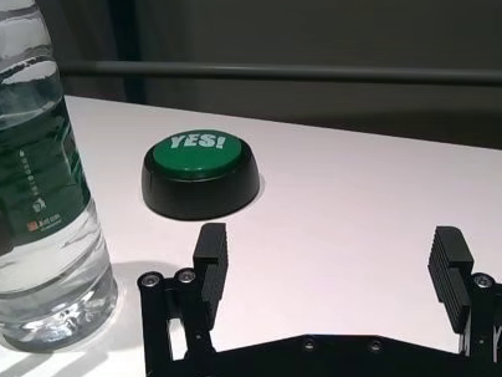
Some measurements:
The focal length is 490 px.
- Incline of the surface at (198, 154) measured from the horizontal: 10 deg
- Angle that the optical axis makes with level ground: 32 deg
